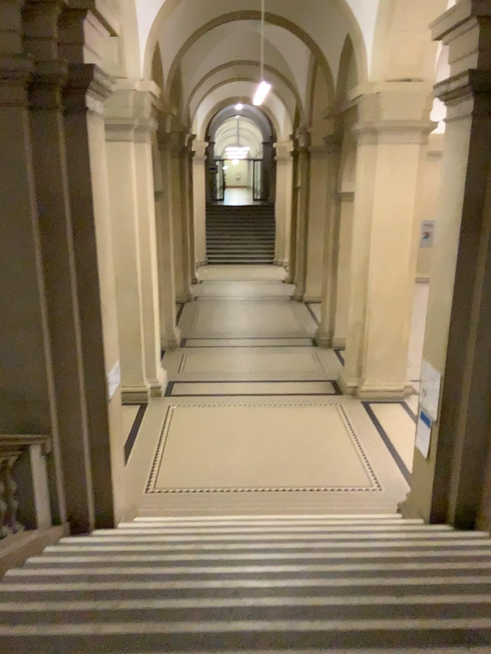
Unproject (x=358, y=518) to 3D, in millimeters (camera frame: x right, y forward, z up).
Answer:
(990, 4711, -1735)

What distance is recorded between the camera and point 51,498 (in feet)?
14.3

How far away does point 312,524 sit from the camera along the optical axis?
177 inches

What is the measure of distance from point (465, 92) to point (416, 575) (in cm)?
348

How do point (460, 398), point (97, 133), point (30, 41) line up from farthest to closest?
point (460, 398) → point (97, 133) → point (30, 41)

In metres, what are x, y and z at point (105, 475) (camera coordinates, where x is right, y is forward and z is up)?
(-1.23, 4.77, -1.37)

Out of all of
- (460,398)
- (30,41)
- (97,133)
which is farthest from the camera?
(460,398)

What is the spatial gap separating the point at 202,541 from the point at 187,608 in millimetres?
1371

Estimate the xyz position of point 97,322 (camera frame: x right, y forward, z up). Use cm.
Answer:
(-122, 448, -2)

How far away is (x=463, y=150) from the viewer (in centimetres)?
429

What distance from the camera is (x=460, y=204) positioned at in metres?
4.36

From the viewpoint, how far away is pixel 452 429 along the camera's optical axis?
472 cm

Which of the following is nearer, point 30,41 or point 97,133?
point 30,41

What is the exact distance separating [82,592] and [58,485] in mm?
1799

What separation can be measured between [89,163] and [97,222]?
1.50 feet

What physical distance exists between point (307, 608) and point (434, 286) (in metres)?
3.05

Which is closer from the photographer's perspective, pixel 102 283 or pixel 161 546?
pixel 161 546

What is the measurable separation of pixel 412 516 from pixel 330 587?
228 cm

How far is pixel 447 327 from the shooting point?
180 inches

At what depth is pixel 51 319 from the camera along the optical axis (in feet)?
13.9

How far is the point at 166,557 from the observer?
349 centimetres

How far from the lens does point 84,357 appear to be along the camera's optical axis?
453 cm
